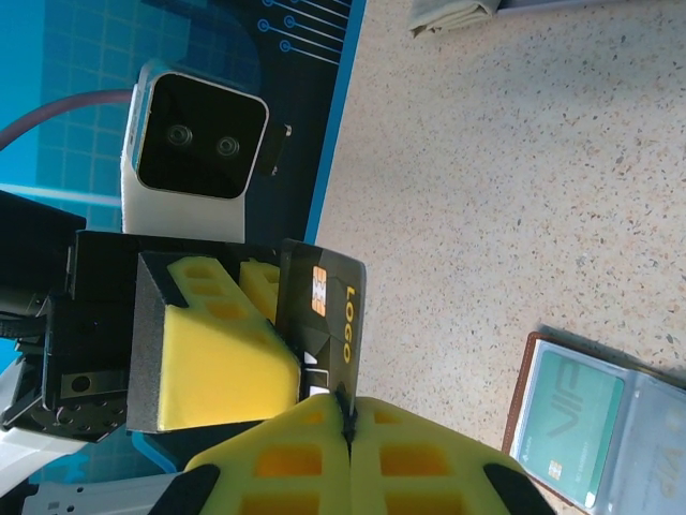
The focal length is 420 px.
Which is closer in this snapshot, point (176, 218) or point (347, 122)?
point (176, 218)

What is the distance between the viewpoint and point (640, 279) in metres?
0.259

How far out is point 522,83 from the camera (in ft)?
1.164

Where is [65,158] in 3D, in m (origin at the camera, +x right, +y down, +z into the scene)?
(-0.401, -0.149, 0.598)

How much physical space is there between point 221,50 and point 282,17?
0.369ft

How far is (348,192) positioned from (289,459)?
1.847 ft

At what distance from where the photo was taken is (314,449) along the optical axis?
69 mm

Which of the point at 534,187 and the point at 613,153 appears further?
the point at 534,187

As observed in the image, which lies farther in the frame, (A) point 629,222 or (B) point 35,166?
(B) point 35,166

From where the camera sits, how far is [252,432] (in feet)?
0.235

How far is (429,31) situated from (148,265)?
1.523ft

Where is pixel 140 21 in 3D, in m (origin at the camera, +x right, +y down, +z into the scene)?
(-0.289, -0.340, 0.589)

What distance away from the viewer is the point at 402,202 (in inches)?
19.46

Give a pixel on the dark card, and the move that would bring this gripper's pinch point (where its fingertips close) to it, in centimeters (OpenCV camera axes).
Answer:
[334, 306], offset (-0.4, -2.5, 0.0)

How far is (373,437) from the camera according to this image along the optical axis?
0.070 m

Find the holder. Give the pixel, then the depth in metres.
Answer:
(654,440), 0.231 metres

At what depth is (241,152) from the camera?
16.6 cm

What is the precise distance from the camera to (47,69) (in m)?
0.562
